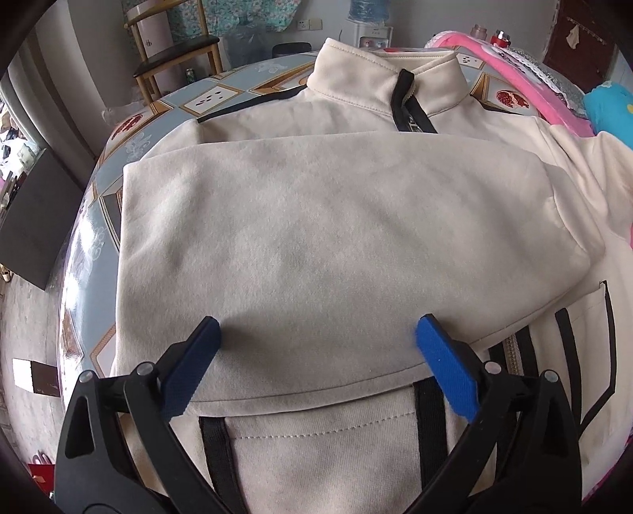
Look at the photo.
Q1. How much further from the camera does the surface at (267, 108) appear to be than the surface at (344, 386) (inches)?
A1. 4.1

Q2. Let me know the depth of the surface at (420, 111). (in inches)
A2. 7.6

Q3. Estimate depth: the surface at (344, 349). (in inches)
A3. 4.0

Q4. quick q: the surface at (334, 317) under 10 inches from the cam? Answer yes or no.
A4. Yes.

Q5. Please report the distance between the lens and the surface at (213, 399). (in inches)
A5. 3.6

Q6. Looking at this photo, what's the depth of the surface at (167, 94) (inches)?
A6. 42.4

